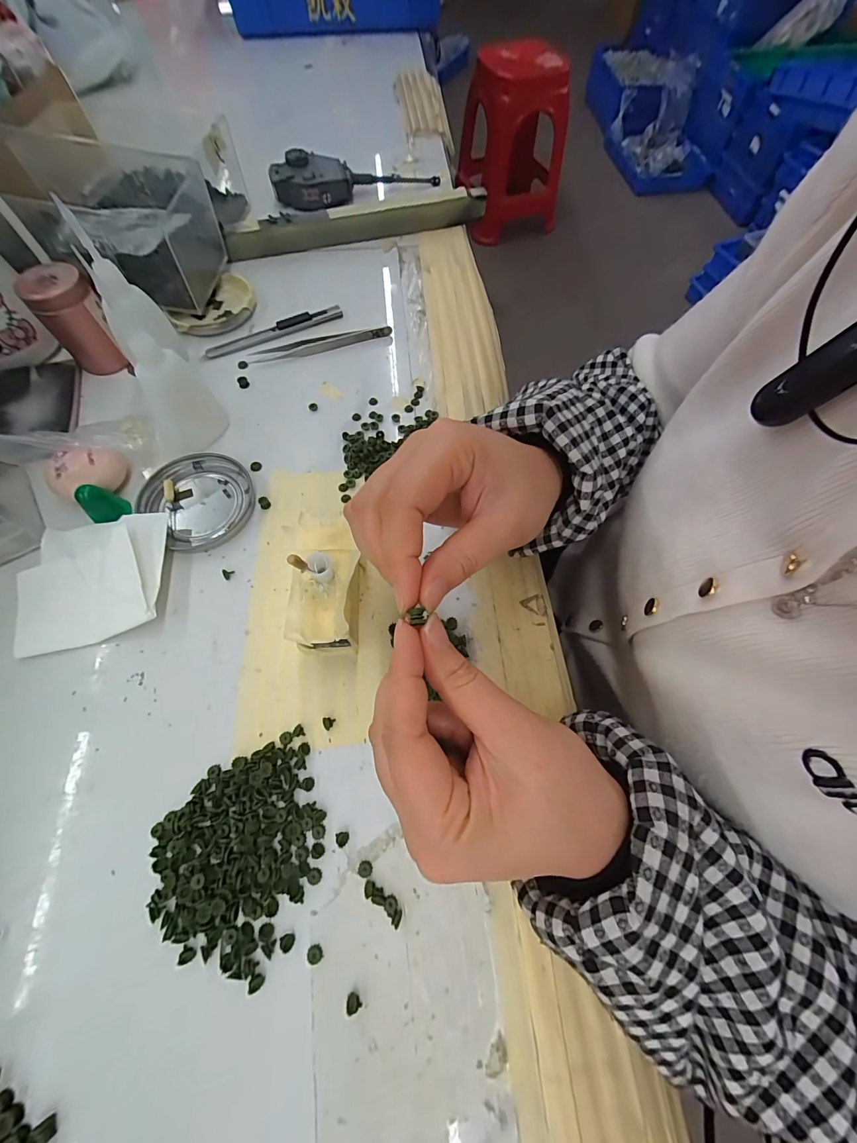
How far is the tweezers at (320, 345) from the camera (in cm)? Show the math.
Edges: (247, 360), (392, 330)
Real size across the view ≈ 13.2 cm
Size in pixels = √((392 − 247)² + (360 − 330)²) = 148 px
Focal length ≈ 390 px
Distance from the camera = focal length × real size / size in pixels = 390 × 13.2 / 148 = 34.8 cm
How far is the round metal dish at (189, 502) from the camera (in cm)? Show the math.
Edges: (135, 503), (255, 502)
Real size across the view ≈ 8.8 cm
Size in pixels = √((255 − 135)² + (503 − 502)²) = 120 px
Distance from the camera = focal length × real size / size in pixels = 390 × 8.8 / 120 = 28.6 cm
